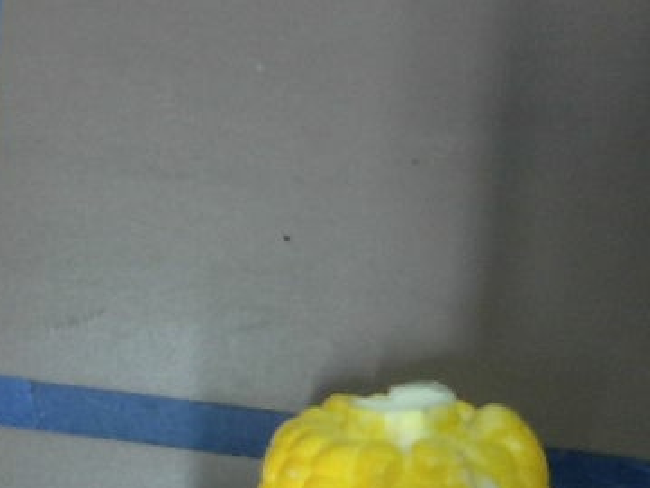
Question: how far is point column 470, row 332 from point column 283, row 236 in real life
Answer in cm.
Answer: about 4.4 cm

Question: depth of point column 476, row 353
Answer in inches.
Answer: about 6.8 in

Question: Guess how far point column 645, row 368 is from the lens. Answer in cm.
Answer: about 17.1 cm

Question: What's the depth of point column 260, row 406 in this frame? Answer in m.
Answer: about 0.174 m

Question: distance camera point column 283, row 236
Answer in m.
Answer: about 0.175 m

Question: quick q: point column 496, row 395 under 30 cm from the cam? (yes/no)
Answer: yes

